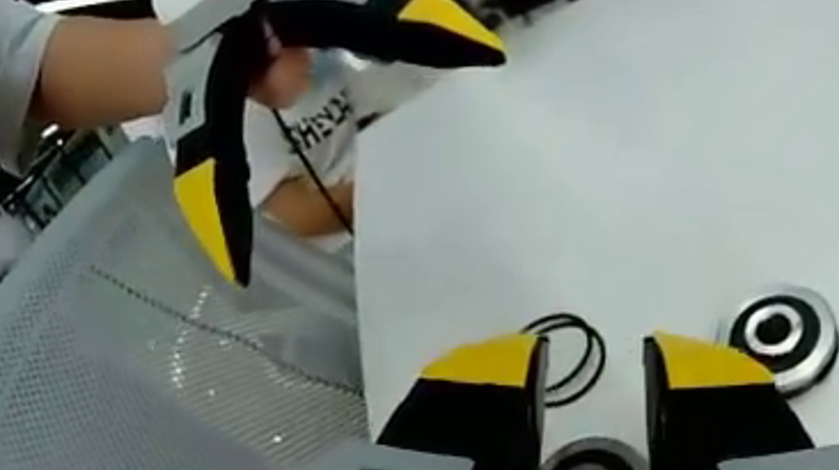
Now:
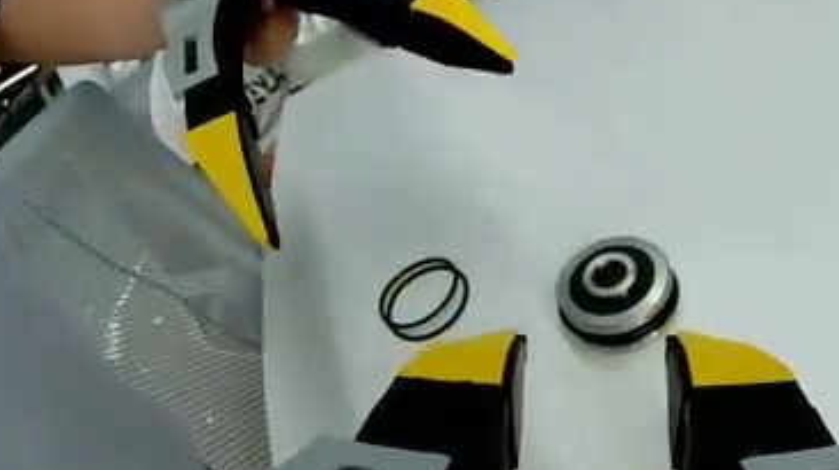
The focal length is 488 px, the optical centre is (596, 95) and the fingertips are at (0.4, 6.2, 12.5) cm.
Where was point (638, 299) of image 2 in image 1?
[806, 353]
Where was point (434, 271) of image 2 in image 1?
[565, 328]
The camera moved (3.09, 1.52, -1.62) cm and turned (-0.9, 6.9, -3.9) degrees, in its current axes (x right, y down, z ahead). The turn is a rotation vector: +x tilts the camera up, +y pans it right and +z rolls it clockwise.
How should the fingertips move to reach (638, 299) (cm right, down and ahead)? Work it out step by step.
Match in image 1: (806, 353)
Lens distortion: too large to triangulate
Depth ≈ 15.2 cm
Right of the camera ≈ 1.4 cm
Down from the camera ≈ 6.8 cm
From the fingertips = (right, down, depth) − fingertips = (1.4, 6.8, 15.2) − (0.4, 6.2, 12.5) = (1.0, 0.6, 2.7) cm
Is that point where the fingertips would close? no
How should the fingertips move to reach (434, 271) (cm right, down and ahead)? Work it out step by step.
Match in image 1: (565, 328)
Lens distortion: too large to triangulate
Depth ≈ 21.3 cm
Right of the camera ≈ -7.7 cm
Down from the camera ≈ 8.4 cm
From the fingertips = (right, down, depth) − fingertips = (-7.7, 8.4, 21.3) − (0.4, 6.2, 12.5) = (-8.1, 2.2, 8.8) cm
Is that point where the fingertips would close? no
